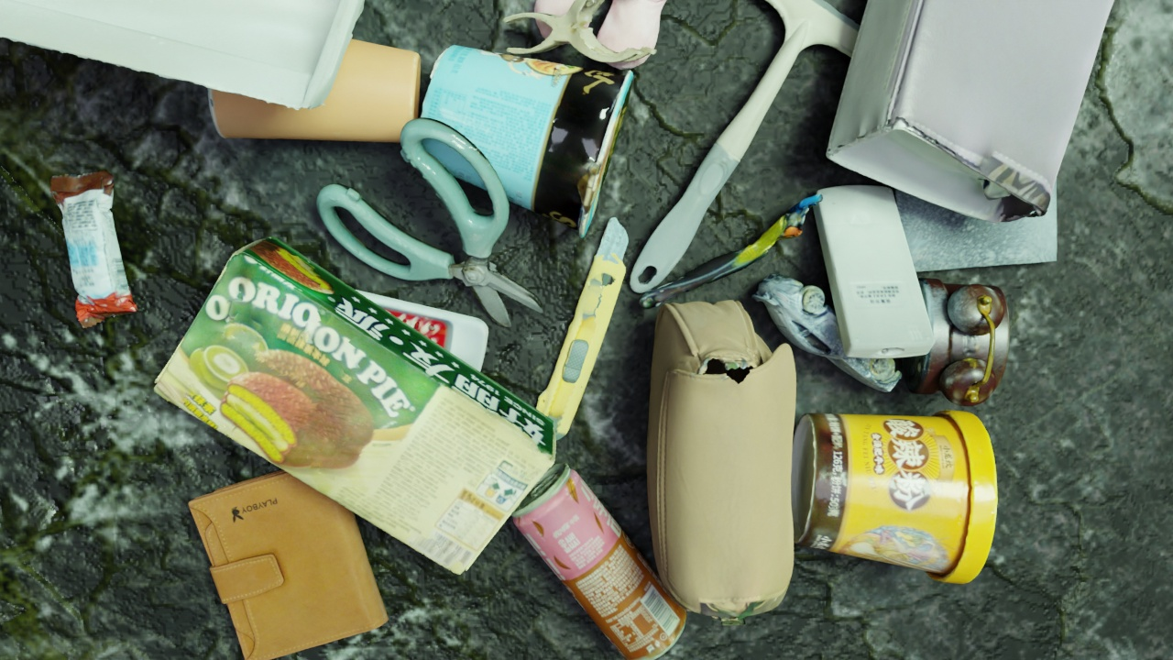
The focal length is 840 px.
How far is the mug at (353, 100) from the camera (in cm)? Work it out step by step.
Edges: (208, 92), (419, 97)
Physical size parallel to the image plane: about 13.8 cm
Size in pixels = sqrt((419 - 208)^2 + (97 - 92)^2) = 211 px
Distance from the camera = focal length * physical size / size in pixels = 840 * 13.8 / 211 = 54.9 cm
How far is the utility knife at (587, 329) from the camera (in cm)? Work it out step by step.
Edges: (625, 229), (552, 418)
Physical size parallel to the image plane: about 14.7 cm
Size in pixels = sqrt((625 - 552)^2 + (418 - 229)^2) = 203 px
Distance from the camera = focal length * physical size / size in pixels = 840 * 14.7 / 203 = 60.8 cm
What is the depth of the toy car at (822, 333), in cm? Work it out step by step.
Edges: (767, 276), (884, 391)
Physical size parallel to the image plane: about 11.7 cm
Size in pixels = sqrt((884 - 767)^2 + (391 - 276)^2) = 164 px
Distance from the camera = focal length * physical size / size in pixels = 840 * 11.7 / 164 = 59.9 cm
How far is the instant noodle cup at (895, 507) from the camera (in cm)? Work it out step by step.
Edges: (792, 497), (998, 497)
Physical size parallel to the image plane: about 14.4 cm
Size in pixels = 998 - 792 = 206 px
Distance from the camera = focal length * physical size / size in pixels = 840 * 14.4 / 206 = 58.7 cm
